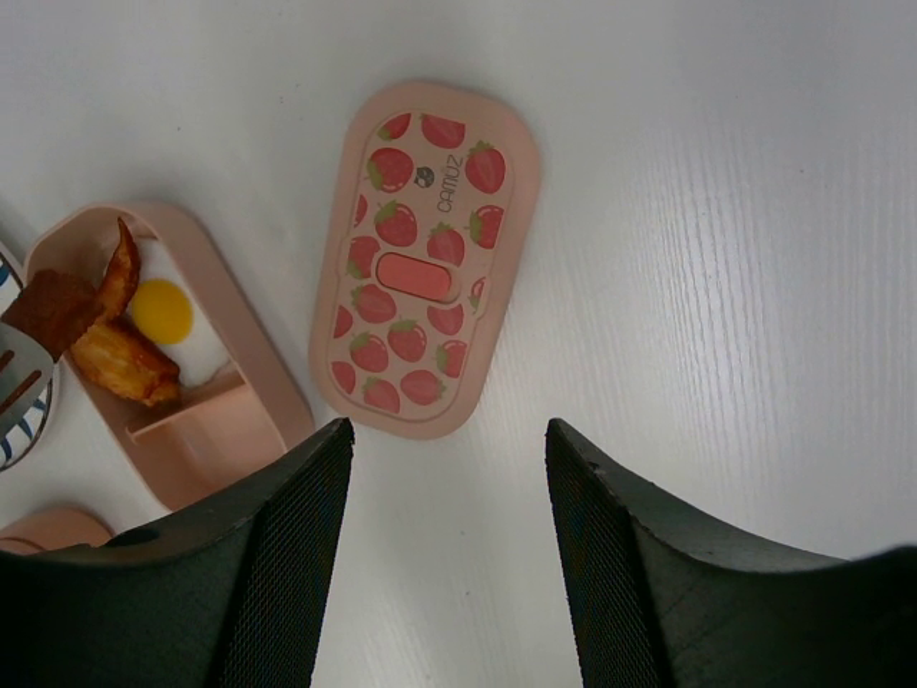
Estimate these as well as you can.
Question: With the gripper opened to 40 millimetres, will the strawberry lid fit between the fingers? (yes/no)
Answer: No.

Question: How long is the strawberry lid in mm? Reply in plain English.
Answer: Based on the photo, the length of the strawberry lid is estimated at 188 millimetres.

Question: Is the open pink lunch box tray nearer to the camera than the strawberry lid, or the other way round? Reply in plain English.
Answer: Of the strawberry lid and the open pink lunch box tray, the camera is closer to the strawberry lid.

